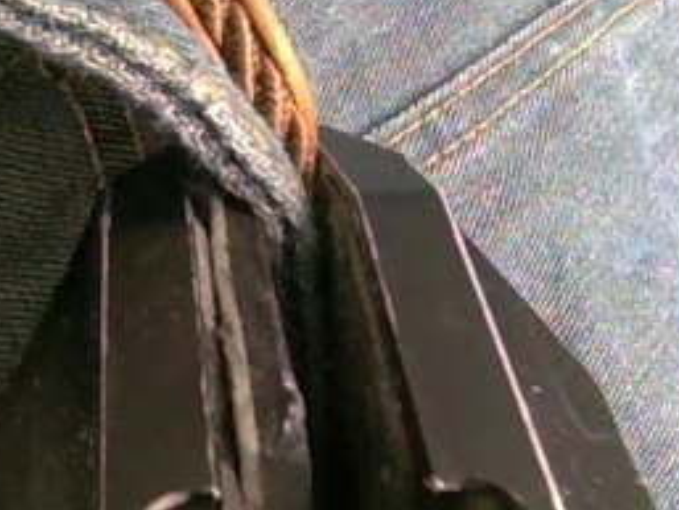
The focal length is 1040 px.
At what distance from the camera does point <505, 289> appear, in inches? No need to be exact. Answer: approx. 3 inches
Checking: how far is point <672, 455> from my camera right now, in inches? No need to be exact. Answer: approx. 6 inches
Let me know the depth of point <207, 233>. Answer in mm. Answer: approx. 74 millimetres
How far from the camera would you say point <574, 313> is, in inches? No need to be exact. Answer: approx. 6 inches
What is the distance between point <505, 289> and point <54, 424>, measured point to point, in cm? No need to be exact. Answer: approx. 3 centimetres
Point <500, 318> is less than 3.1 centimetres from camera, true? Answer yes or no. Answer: no
